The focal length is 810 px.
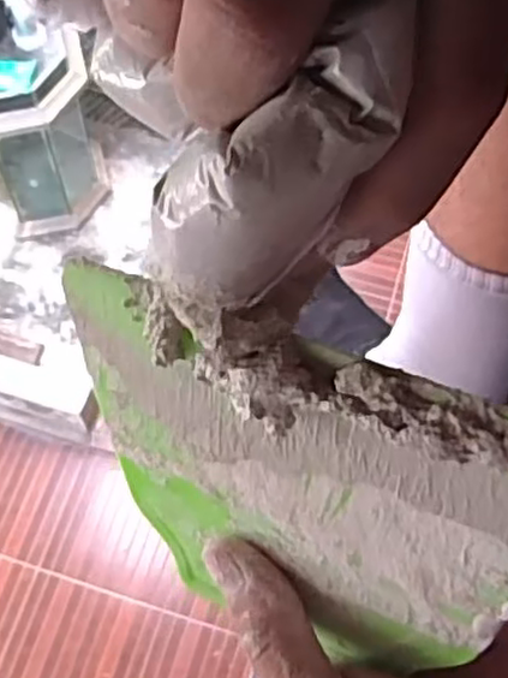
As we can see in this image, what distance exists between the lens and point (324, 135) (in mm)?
134

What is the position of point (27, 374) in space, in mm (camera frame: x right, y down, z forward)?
(-682, 107, 2427)

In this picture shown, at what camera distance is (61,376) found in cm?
243.9

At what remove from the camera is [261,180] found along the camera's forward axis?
0.136 metres

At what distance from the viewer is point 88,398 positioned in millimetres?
2362

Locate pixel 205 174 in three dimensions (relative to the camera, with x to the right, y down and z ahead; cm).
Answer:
(-0.8, -2.8, 14.1)

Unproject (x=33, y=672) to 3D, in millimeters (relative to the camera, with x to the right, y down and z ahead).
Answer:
(-605, 913, 2201)

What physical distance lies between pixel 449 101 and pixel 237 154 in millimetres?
37

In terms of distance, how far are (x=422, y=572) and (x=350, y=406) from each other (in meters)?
0.051

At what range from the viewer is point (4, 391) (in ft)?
8.024

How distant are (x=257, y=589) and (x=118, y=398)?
61 mm

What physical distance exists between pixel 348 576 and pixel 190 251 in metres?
0.097

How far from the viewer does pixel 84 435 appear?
2.494 meters

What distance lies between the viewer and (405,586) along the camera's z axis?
0.193 m

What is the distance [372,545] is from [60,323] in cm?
260.4

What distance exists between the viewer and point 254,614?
0.208 m

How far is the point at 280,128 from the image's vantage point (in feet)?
0.442

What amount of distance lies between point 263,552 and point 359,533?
0.032 meters
